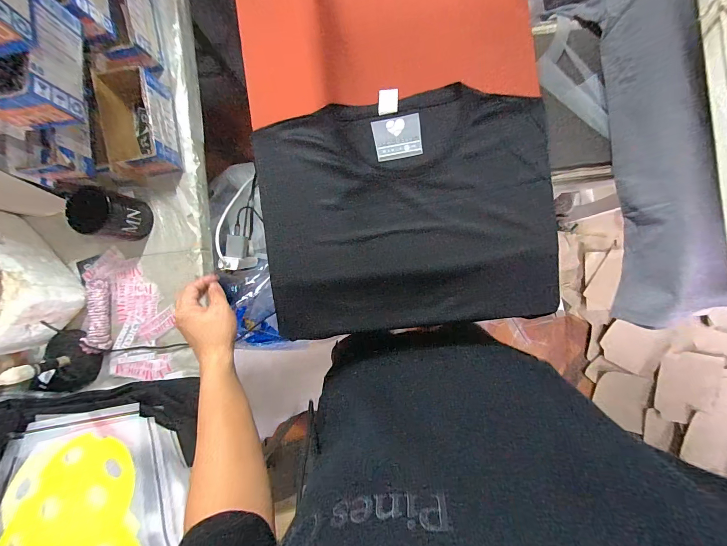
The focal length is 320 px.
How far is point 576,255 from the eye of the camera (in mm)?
1289

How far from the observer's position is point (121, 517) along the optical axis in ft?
1.62

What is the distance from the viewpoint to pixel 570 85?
517mm

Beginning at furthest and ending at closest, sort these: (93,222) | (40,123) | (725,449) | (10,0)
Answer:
1. (725,449)
2. (93,222)
3. (40,123)
4. (10,0)

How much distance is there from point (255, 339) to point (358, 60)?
61.2 centimetres

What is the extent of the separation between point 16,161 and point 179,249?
24.8 cm

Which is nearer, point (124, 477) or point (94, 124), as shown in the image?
point (124, 477)

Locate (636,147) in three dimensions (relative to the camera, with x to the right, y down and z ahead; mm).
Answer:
(393, -180, 467)

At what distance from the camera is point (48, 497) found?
49.9cm

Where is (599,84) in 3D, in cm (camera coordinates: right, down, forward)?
(36.8, -29.3, 50.6)

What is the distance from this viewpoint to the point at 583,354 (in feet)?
4.25

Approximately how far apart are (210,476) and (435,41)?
2.010ft

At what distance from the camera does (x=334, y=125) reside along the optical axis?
45.7 cm

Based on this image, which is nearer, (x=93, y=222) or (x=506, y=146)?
(x=506, y=146)

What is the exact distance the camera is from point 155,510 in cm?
49.2

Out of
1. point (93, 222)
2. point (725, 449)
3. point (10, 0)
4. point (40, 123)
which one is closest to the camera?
point (10, 0)

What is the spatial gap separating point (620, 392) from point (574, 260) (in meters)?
0.54

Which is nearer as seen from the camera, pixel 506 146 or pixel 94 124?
pixel 506 146

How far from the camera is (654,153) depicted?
44.6 cm

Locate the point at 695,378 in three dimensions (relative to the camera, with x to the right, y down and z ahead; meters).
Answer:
(1.323, 0.421, 1.293)

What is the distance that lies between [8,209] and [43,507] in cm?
53.5

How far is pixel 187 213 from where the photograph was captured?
619 mm

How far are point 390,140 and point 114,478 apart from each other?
650 millimetres
